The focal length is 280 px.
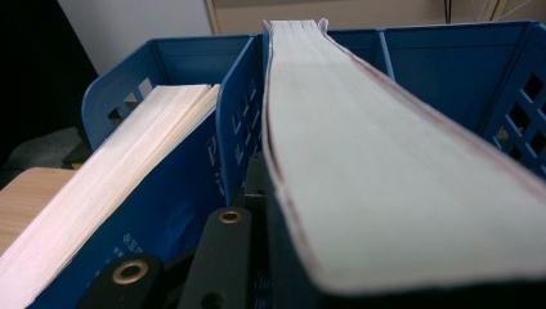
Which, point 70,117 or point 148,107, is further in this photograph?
point 70,117

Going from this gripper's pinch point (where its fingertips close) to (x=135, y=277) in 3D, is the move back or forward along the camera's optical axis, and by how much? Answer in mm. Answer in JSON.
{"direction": "back", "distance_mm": 50}

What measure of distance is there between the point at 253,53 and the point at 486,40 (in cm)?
14.3

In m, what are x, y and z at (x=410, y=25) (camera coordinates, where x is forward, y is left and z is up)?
(1.143, -0.568, 0.532)

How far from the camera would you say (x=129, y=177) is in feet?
0.47

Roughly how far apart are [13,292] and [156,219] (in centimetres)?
6.3

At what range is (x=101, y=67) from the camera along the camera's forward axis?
153.4 centimetres

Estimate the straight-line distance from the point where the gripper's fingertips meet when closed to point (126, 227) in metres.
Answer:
0.09

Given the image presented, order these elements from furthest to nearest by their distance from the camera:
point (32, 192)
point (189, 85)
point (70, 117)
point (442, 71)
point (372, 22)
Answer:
point (70, 117) → point (372, 22) → point (32, 192) → point (189, 85) → point (442, 71)

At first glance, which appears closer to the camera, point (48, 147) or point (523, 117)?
point (523, 117)

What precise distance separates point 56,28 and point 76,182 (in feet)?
4.79

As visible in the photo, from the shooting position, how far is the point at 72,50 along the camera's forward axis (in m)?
1.28

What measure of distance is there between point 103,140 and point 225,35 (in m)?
0.11

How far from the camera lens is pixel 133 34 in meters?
1.38

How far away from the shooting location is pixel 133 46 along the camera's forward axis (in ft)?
4.68

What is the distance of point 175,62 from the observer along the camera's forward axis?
218 millimetres

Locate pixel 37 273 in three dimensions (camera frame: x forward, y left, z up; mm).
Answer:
(108, 91, -47)

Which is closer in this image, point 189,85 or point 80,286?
point 80,286

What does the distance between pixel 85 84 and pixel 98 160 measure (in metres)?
1.50

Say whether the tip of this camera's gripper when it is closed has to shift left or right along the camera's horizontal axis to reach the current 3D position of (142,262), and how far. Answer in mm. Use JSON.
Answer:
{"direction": "left", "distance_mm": 40}

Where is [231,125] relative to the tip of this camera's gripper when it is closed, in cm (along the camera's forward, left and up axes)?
(4.3, 3.2, 2.3)

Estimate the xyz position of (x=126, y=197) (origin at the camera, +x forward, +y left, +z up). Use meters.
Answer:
(0.133, 0.069, -0.021)

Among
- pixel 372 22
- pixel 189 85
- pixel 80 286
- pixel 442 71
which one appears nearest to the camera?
pixel 80 286

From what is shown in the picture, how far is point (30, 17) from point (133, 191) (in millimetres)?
1471

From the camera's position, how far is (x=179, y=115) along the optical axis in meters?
0.18

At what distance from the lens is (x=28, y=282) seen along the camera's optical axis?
0.347 feet

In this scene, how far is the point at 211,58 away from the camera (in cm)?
21.1
